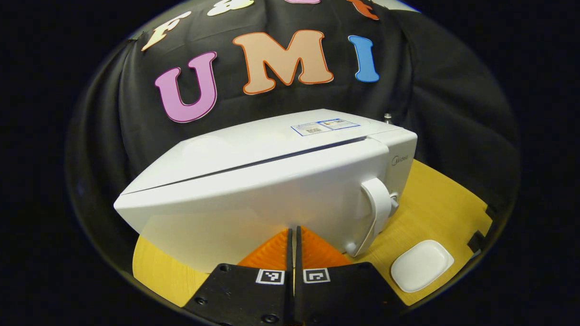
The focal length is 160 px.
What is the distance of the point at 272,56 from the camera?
1.369 feet

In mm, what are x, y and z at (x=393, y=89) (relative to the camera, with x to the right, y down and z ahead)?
(527, -426, 558)

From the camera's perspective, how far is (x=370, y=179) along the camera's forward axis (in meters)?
0.133

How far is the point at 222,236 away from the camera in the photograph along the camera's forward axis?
0.396ft

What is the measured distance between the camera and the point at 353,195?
135 millimetres

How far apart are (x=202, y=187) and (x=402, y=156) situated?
0.211 metres

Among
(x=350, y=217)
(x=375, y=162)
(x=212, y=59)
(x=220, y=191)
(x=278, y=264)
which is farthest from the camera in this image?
(x=212, y=59)

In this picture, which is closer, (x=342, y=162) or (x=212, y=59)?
(x=342, y=162)

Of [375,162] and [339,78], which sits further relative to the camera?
[339,78]

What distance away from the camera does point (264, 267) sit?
74 millimetres

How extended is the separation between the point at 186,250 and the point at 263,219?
127 mm

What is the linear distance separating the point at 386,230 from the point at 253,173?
321mm

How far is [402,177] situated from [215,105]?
584 millimetres

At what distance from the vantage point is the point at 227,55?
0.384m

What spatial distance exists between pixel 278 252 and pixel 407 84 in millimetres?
986

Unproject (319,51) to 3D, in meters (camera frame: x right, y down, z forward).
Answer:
(0.114, -0.490, 0.432)

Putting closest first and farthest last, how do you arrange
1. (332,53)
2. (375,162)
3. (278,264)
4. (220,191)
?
1. (278,264)
2. (220,191)
3. (375,162)
4. (332,53)

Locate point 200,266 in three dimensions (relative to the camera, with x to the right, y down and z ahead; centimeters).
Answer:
(-13.5, 17.6, 14.7)

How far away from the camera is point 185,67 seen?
1.199 ft

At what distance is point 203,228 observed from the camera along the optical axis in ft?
0.367

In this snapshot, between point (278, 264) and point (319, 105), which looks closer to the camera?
point (278, 264)

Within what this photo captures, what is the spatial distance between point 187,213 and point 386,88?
0.847 m

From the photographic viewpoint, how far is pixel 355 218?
0.154 m
